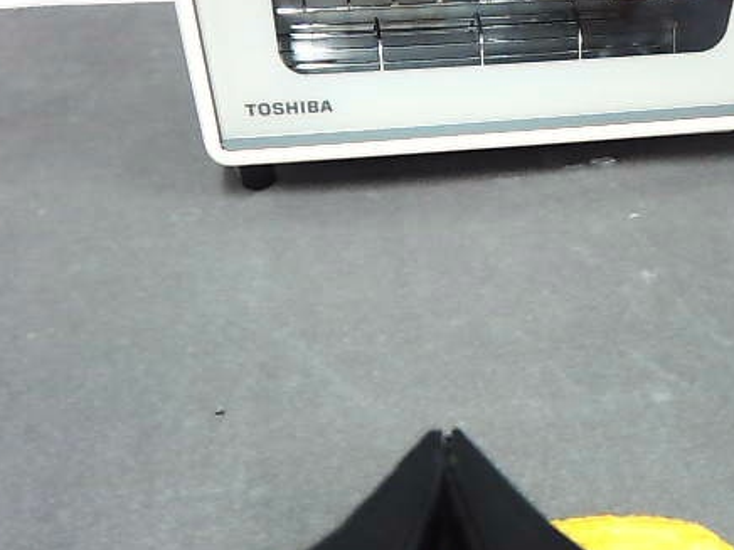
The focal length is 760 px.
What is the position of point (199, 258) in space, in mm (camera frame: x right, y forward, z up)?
(-80, 378, 8)

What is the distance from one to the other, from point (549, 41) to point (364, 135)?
0.340 ft

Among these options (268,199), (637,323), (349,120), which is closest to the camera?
(637,323)

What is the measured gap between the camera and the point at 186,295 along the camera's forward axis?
35.4cm

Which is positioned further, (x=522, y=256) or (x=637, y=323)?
(x=522, y=256)

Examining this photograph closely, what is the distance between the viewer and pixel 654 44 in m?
0.381

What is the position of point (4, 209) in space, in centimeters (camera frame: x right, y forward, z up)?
(-18.8, 42.5, 3.4)

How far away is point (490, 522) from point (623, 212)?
32.8 centimetres

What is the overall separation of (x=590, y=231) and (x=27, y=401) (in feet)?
0.858

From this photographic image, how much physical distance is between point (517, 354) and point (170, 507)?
5.61 inches

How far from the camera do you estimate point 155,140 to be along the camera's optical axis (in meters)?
0.485

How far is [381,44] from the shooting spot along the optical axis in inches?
14.63

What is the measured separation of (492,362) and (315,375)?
7.1 centimetres

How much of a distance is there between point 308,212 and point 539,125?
13.0cm

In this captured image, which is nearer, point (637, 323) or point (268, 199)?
point (637, 323)

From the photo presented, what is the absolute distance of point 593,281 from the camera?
1.130ft

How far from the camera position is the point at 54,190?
0.438m

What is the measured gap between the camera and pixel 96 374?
0.315 metres

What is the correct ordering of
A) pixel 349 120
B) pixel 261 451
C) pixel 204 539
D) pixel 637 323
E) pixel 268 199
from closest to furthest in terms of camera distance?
pixel 204 539, pixel 261 451, pixel 637 323, pixel 349 120, pixel 268 199

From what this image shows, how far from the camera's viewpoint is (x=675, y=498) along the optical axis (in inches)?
9.66

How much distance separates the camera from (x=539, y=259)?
1.188ft

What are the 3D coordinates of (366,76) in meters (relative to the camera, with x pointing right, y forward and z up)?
(0.000, 0.378, 0.097)

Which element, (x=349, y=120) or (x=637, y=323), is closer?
(x=637, y=323)
